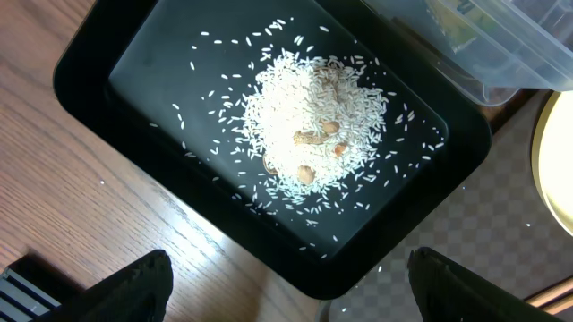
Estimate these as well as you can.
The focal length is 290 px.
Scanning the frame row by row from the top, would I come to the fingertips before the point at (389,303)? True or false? true
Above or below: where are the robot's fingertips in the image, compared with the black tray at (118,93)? below
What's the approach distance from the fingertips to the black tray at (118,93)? 6.7 in
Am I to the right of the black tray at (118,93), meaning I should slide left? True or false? true
